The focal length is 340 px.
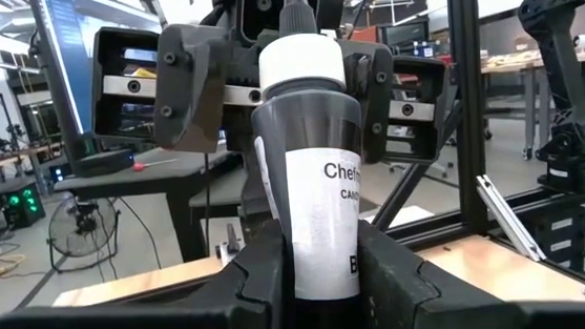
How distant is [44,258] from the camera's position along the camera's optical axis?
9.724 ft

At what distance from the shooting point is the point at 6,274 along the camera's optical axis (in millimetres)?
2741

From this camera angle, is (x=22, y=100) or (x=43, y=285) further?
(x=22, y=100)

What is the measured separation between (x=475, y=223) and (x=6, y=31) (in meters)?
6.087

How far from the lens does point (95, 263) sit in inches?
106.16

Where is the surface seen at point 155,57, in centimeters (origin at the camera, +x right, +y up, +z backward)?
(-7.3, 5.7, -17.8)

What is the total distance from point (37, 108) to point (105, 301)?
559.7 cm

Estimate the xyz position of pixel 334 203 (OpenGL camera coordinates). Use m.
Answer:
(0.011, -0.010, -0.088)

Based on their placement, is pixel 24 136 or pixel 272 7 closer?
pixel 272 7

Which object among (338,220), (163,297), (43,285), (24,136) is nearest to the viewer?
(338,220)

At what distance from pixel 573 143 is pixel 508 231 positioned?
0.820ft

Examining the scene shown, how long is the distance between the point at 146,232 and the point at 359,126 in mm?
3398

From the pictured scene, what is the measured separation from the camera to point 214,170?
962 mm

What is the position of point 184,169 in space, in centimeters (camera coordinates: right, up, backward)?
(-27.9, -1.4, -86.8)

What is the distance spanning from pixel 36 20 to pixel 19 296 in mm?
2426

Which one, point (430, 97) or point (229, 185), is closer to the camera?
point (430, 97)

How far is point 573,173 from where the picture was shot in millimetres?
656

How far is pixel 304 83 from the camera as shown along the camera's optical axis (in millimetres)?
94

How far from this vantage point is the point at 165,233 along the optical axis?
118.71 inches

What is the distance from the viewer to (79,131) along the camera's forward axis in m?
0.888

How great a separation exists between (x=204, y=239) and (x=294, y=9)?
2.850 feet

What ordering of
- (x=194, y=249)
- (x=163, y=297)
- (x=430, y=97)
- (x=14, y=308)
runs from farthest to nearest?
1. (x=14, y=308)
2. (x=194, y=249)
3. (x=163, y=297)
4. (x=430, y=97)

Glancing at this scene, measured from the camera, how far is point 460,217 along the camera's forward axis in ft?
2.099
